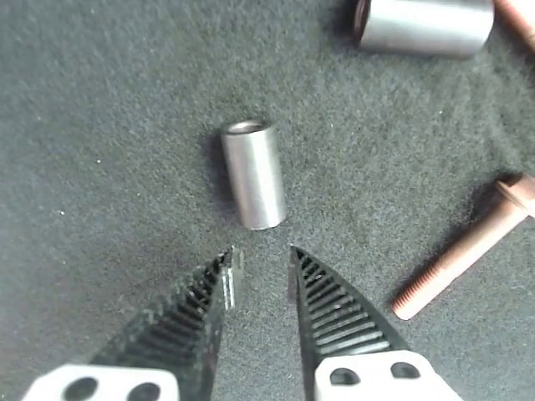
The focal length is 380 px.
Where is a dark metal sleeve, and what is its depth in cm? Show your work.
Location: (452, 28)
Edge pixels: (354, 29), (490, 29)
Size in pixels = 490 - 354 = 136 px
Actual size ≈ 3.7 cm
Distance = focal length * actual size / size in pixels = 380 * 3.7 / 136 = 10.3 cm
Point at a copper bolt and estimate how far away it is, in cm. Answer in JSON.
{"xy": [517, 205], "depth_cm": 14.3}
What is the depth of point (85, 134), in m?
0.136
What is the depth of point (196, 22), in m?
0.118
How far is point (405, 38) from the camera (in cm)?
10.9
